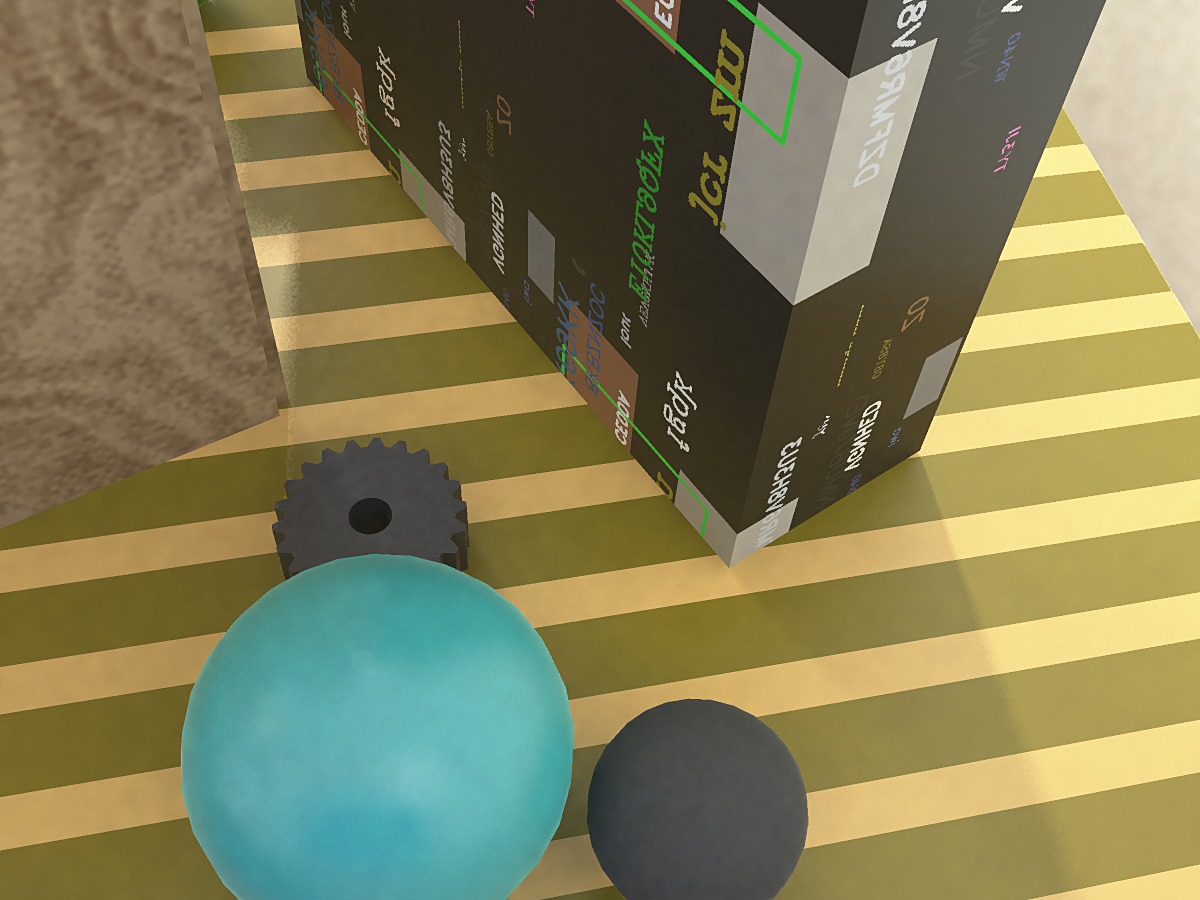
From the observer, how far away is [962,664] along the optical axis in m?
0.287

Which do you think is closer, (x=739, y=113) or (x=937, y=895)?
(x=739, y=113)

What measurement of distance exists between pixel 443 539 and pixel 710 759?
0.079 m

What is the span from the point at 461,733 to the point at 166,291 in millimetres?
117

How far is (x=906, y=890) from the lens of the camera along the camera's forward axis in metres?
0.259

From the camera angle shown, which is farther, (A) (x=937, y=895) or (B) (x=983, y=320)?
(B) (x=983, y=320)

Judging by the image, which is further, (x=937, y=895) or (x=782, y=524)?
(x=782, y=524)

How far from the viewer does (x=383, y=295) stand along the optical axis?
339 mm

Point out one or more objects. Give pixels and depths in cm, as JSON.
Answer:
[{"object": "gear", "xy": [371, 506], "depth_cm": 28.8}]

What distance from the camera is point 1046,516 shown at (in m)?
0.310

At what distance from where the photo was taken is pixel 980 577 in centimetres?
30.0

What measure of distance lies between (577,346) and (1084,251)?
0.145 metres

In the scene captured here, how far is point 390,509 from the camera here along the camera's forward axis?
0.285 metres

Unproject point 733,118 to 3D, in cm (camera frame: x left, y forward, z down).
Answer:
(-2.1, 21.6, -5.3)

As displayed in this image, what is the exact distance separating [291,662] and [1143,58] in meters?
0.656

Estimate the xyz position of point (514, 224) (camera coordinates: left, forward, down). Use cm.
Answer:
(1.9, 30.9, -5.1)

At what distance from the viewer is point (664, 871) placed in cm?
22.7

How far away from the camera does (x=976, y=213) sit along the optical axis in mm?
244
